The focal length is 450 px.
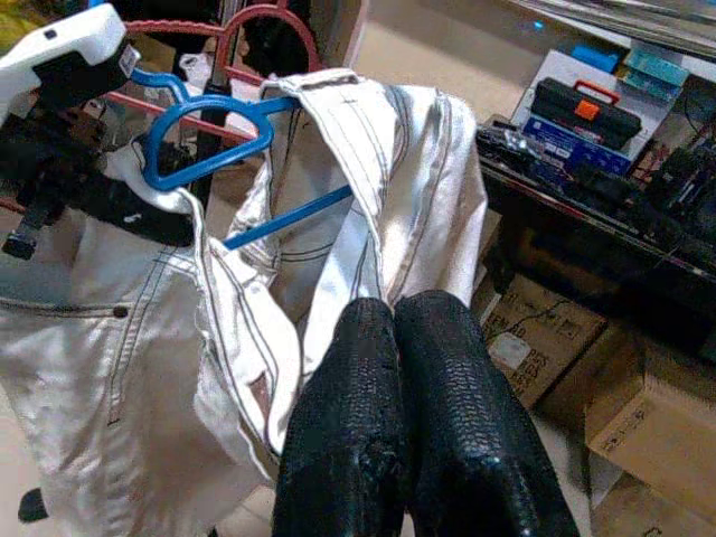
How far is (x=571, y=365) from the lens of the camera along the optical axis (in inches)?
47.75

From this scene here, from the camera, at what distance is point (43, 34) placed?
0.22 metres

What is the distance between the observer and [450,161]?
27.6 centimetres

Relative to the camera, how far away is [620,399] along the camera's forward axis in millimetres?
960

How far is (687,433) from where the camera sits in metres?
0.88

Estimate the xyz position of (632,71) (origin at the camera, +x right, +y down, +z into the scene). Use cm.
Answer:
(67.0, -46.4, 109.1)

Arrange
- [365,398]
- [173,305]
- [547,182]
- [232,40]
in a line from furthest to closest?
[547,182], [232,40], [173,305], [365,398]

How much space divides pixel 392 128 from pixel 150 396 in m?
0.32

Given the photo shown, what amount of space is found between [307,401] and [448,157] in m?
0.23

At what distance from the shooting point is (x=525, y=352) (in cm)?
123.4

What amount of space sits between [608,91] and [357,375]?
131.1 centimetres

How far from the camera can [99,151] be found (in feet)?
0.88

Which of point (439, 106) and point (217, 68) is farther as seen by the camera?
point (217, 68)

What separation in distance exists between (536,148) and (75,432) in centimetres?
90.1

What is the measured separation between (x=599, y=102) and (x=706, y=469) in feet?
2.73

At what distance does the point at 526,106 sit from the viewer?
1.24m

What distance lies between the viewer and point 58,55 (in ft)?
0.72

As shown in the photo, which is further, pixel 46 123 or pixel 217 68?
pixel 217 68

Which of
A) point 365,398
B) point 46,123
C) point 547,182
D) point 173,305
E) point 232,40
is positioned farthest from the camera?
point 547,182

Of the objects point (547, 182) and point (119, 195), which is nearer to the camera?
point (119, 195)

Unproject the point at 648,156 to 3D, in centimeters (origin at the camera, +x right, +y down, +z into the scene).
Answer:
(80.9, -29.4, 124.6)

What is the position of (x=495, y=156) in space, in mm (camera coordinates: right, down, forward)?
(276, -212, 901)

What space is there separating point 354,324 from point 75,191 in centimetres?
24.1
